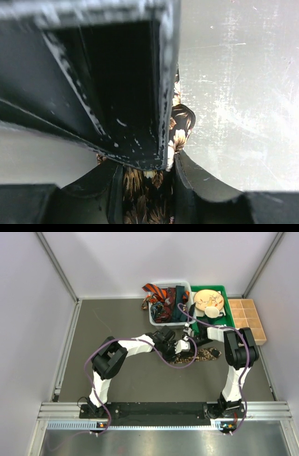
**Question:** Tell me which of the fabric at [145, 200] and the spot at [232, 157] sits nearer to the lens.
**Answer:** fabric at [145, 200]

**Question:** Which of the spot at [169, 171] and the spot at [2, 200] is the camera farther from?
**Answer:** spot at [169, 171]

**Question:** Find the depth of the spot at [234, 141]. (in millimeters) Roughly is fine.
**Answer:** 157

